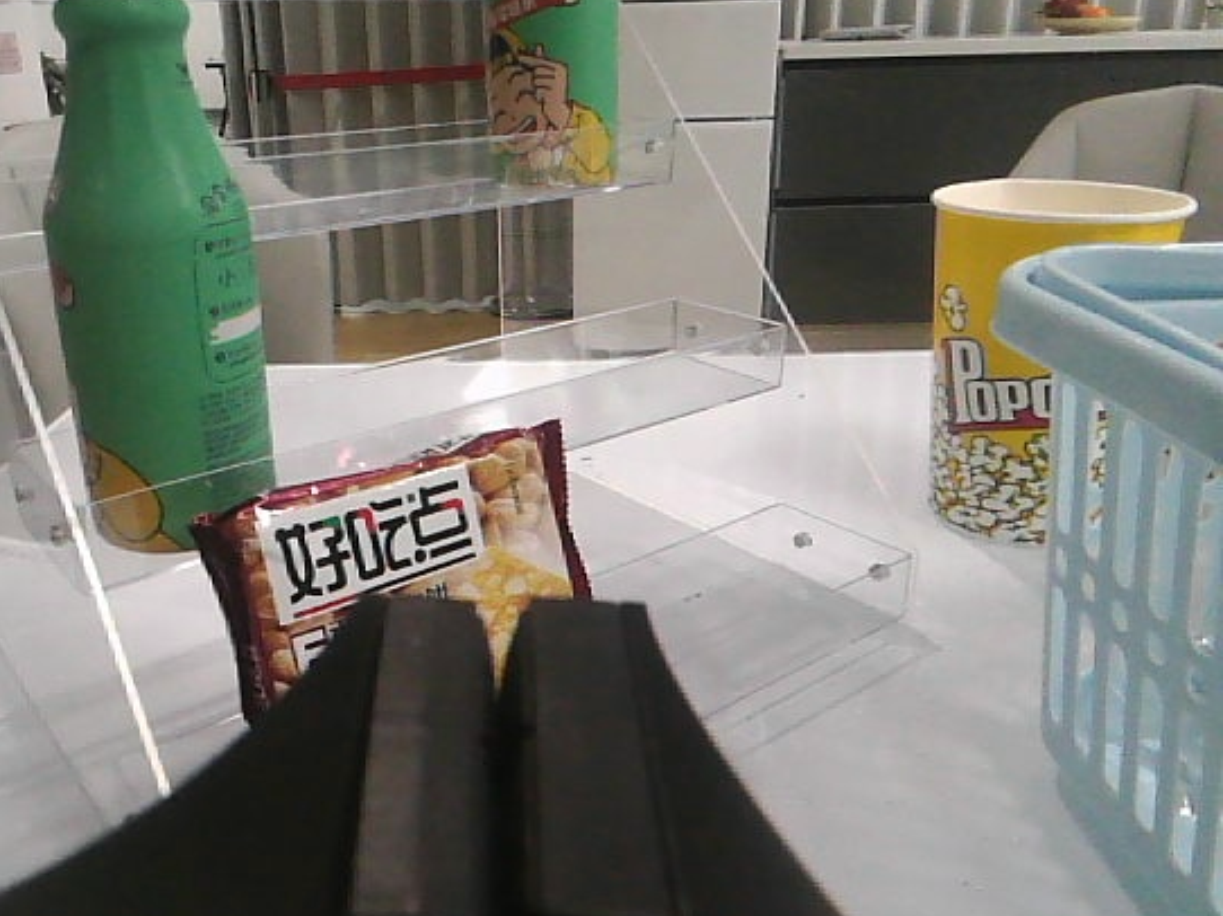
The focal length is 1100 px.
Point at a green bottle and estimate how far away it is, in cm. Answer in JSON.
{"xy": [152, 271], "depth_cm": 34.9}
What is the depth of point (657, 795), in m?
0.082
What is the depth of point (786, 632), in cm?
51.6
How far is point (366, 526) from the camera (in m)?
0.365
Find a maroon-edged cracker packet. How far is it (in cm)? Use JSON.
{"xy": [393, 567], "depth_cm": 37.0}
